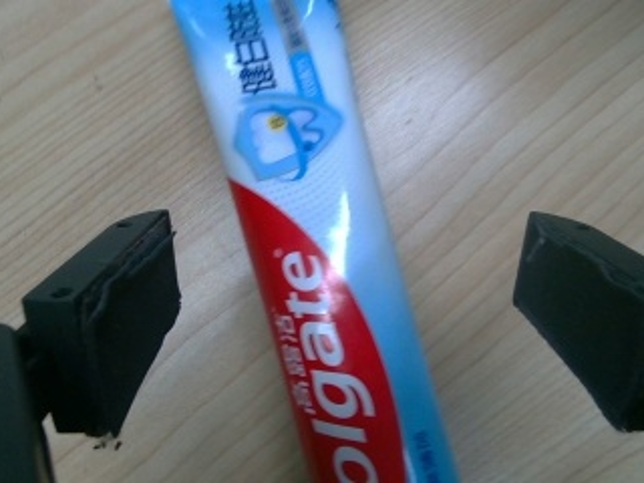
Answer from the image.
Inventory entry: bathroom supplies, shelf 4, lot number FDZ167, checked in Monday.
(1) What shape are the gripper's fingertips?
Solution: Blocky, with angled edges
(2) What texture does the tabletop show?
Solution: Light wood grain
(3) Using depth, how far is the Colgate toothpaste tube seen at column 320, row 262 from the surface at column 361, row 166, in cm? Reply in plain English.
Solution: A straight line from the Colgate toothpaste tube seen at column 320, row 262 to the surface at column 361, row 166 would be 3.2 centimetres long.
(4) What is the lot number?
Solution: FDZ167
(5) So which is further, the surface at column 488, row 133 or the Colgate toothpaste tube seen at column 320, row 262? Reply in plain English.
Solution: Of the surface at column 488, row 133 and the Colgate toothpaste tube seen at column 320, row 262, the more remote from the camera is the surface at column 488, row 133.
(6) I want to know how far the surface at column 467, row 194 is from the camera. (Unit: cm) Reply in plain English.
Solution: The surface at column 467, row 194 appears at a camera distance of 14.6 centimetres.
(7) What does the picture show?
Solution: A red, white and blue Colgate toothpaste tube lies on a light wooden surface between two black gripper fingers.
